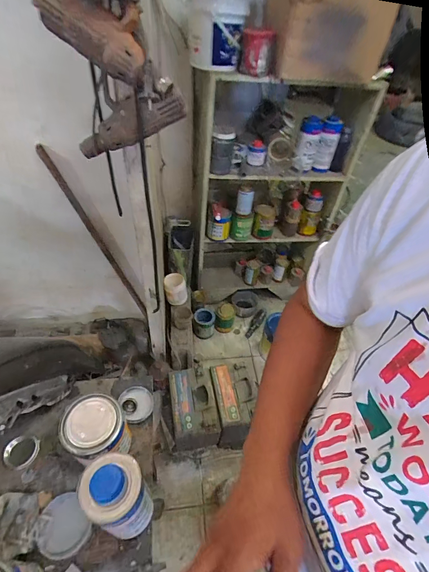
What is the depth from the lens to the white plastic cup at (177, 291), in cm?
150.5
